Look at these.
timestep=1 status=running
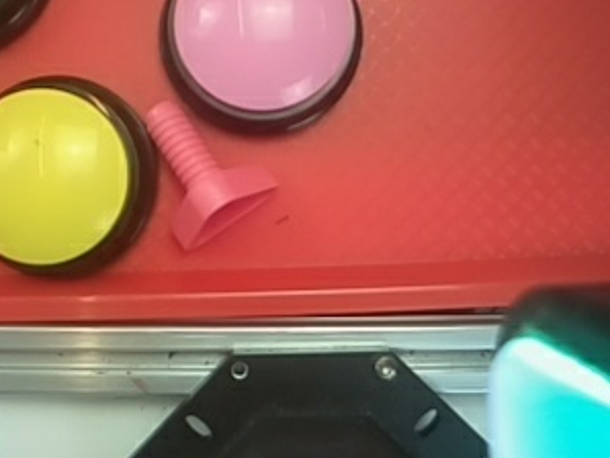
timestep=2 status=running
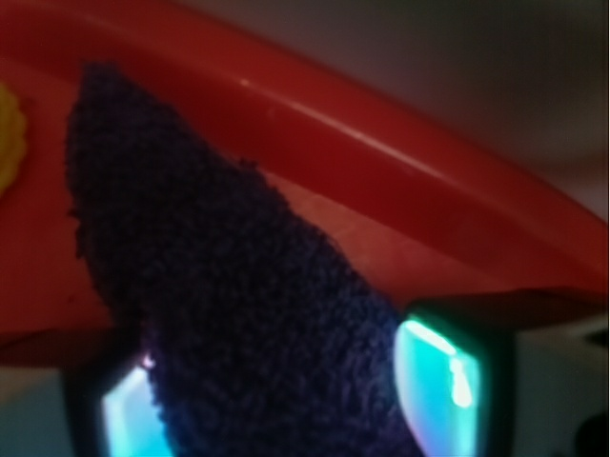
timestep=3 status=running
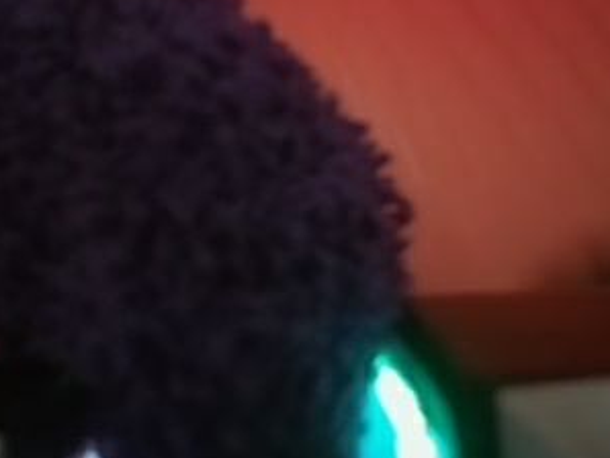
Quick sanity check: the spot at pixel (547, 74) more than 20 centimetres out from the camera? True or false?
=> False
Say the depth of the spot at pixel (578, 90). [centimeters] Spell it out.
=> Twelve centimetres
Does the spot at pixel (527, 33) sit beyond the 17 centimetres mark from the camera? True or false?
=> False
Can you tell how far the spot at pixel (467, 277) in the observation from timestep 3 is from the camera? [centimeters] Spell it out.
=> Eleven centimetres
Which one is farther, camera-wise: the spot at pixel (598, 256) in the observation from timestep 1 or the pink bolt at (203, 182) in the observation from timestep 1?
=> The spot at pixel (598, 256) in the observation from timestep 1
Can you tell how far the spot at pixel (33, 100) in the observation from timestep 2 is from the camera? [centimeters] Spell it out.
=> Seven centimetres
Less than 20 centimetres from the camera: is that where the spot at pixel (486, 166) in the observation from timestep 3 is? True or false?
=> True
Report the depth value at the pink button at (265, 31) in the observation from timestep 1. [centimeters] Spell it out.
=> Twenty-seven centimetres
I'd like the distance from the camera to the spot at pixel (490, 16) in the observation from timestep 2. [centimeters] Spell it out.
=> Nine centimetres
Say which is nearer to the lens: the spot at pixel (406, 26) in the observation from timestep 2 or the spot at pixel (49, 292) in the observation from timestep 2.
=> The spot at pixel (49, 292) in the observation from timestep 2
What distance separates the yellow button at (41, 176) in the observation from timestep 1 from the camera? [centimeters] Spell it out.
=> Twenty-six centimetres
